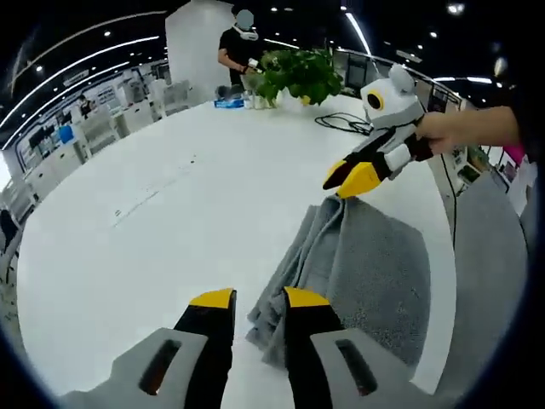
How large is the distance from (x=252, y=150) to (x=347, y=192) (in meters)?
0.291

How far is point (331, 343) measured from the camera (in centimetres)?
4.9

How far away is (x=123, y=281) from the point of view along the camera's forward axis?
170mm

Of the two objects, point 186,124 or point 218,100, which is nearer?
point 186,124

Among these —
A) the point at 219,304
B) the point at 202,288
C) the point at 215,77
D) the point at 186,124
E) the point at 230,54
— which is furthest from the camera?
the point at 215,77

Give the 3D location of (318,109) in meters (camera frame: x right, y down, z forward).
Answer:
(0.255, -0.480, 0.776)

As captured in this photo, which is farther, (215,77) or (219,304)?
(215,77)

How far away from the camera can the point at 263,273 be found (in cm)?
19.9

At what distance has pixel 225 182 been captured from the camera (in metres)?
0.323

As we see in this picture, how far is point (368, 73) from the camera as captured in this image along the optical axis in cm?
397.4

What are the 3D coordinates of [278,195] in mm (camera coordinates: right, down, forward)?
(19, -18, 298)

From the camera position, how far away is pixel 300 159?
0.386 meters

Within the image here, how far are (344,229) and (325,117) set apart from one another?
2.115 feet

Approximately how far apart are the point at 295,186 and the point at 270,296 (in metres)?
0.202

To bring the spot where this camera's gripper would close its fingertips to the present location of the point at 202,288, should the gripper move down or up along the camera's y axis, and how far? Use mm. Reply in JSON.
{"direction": "down", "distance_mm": 42}

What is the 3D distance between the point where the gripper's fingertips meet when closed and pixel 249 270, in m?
0.082

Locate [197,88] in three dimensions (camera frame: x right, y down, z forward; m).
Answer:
(-1.137, -1.937, 2.333)

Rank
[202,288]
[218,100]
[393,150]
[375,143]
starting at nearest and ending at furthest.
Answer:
[393,150] < [202,288] < [375,143] < [218,100]

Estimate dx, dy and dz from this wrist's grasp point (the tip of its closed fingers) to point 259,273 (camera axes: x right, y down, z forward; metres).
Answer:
(-0.006, 0.027, 0.074)

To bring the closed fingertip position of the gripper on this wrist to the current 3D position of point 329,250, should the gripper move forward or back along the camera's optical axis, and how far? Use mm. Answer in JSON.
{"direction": "forward", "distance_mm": 50}

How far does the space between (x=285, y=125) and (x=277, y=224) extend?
0.428 metres

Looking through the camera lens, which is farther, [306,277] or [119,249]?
[119,249]

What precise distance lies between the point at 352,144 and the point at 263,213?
1.253 feet

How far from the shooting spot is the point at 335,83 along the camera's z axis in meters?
0.528

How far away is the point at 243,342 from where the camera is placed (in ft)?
0.455

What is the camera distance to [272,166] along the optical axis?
0.363 metres

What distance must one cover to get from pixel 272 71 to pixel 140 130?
644 mm
